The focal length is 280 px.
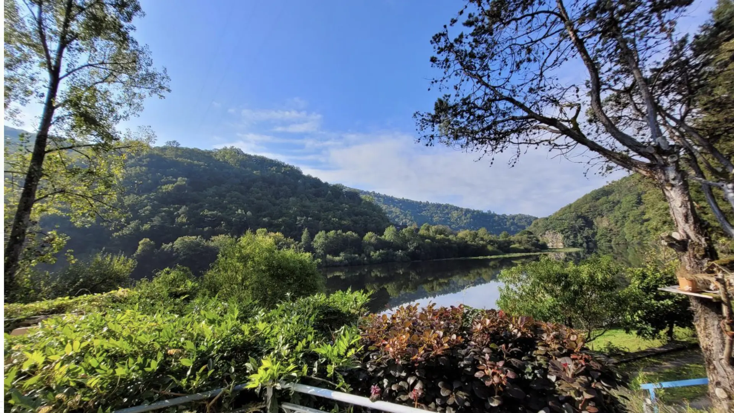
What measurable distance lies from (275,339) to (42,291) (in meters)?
10.8

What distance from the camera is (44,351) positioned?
1.29 meters

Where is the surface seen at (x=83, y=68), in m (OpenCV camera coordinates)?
(-5.13, -2.49, 5.05)

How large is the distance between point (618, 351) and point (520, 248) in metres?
51.7

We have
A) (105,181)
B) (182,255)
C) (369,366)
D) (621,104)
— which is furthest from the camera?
(182,255)

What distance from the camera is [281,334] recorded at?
1.59 metres

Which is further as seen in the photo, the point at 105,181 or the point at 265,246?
the point at 265,246

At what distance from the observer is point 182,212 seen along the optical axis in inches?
1344

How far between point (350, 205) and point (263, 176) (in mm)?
17956

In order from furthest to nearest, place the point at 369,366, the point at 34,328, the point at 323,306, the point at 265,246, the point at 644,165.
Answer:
1. the point at 265,246
2. the point at 644,165
3. the point at 323,306
4. the point at 34,328
5. the point at 369,366

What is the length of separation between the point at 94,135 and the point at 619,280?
1240 cm

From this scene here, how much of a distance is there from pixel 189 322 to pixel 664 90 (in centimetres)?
661

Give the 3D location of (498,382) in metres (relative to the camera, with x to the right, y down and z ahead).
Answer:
(0.58, 0.77, 1.22)

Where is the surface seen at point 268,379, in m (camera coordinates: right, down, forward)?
(-0.43, 0.76, 1.23)

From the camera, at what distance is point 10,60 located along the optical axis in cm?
435

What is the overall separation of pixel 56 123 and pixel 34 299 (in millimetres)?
5533

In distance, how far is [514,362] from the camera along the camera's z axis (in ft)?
4.32

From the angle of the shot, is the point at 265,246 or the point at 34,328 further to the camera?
the point at 265,246

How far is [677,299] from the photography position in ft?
21.2

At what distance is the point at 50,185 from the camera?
5.37 metres

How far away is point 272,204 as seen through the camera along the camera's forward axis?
149 feet

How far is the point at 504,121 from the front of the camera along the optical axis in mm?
4328
